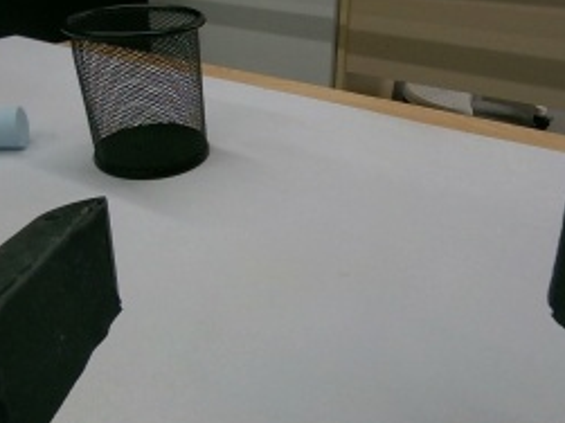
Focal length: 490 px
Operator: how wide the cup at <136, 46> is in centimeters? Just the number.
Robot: 7.5
